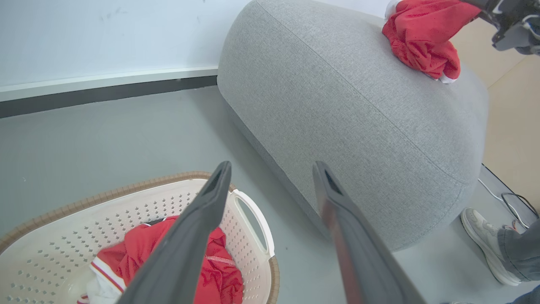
the spot at pixel <453, 95> depth estimate (cm) = 38.1
larger camera distance the dark baseboard located at <105, 90> or the grey seat located at <359, 105> = dark baseboard
depth to the spot at pixel <448, 265> (cm) = 61.8
point-to-point distance the spot at pixel <448, 265>–the dark baseboard located at <105, 90> (cm) = 109.0
depth at the spot at pixel <158, 235> (cm) = 32.9
the spot at pixel <456, 234> distance to camera (cm) = 72.6
the grey seat located at <359, 105> → the basket located at <63, 253> length (cm) = 46.5
